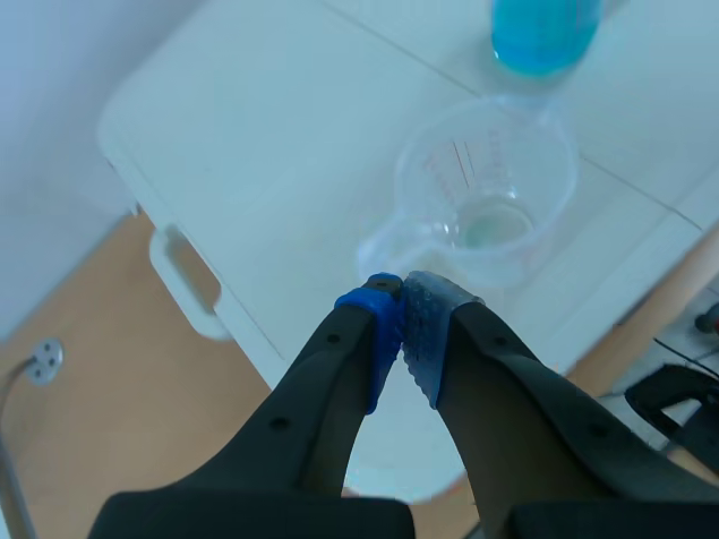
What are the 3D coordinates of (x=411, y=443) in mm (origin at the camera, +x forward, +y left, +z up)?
(277, -33, -109)

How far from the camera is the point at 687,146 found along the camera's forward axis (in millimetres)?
283

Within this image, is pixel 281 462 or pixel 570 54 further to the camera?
pixel 570 54

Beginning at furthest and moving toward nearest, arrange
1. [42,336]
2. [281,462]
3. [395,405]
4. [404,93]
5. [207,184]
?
[42,336] > [207,184] > [404,93] > [395,405] > [281,462]

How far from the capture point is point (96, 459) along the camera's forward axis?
611 millimetres

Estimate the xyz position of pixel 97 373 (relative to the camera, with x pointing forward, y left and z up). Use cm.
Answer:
(66.3, 39.3, -15.6)

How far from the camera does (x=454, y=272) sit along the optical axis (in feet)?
1.011

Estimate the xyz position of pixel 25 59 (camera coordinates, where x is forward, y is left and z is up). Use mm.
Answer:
(557, 415, 262)

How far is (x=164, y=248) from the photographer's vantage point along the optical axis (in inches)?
16.13

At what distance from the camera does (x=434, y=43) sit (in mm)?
382

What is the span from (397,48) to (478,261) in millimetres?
215

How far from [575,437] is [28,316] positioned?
3.005 ft

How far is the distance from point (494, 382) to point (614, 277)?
0.231 metres

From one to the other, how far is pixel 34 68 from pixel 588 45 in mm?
636

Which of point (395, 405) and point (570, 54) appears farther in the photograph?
point (570, 54)

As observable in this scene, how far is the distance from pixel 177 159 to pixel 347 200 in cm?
19.4

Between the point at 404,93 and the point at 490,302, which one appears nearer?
the point at 490,302

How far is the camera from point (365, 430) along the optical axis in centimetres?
28.6

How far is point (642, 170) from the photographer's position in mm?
288

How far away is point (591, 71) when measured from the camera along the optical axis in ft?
1.066

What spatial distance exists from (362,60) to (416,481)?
0.346 meters

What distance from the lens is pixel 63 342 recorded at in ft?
2.323

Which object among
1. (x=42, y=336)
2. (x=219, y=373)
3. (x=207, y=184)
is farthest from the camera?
(x=42, y=336)
